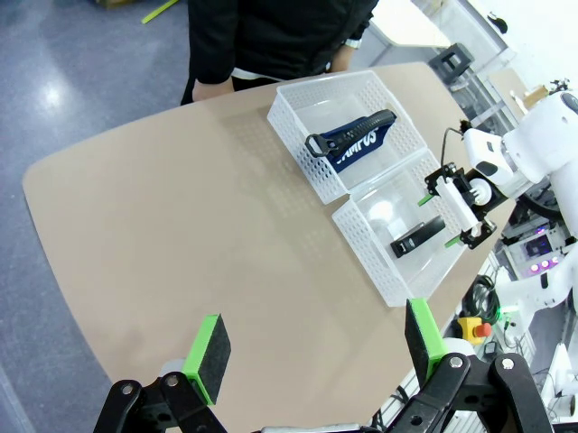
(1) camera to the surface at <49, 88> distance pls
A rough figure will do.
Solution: 1.27 m
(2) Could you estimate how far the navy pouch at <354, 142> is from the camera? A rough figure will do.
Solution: 0.55 m
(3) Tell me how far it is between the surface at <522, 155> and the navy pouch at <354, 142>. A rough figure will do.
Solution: 0.28 m
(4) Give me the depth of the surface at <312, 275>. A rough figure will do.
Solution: 0.50 m
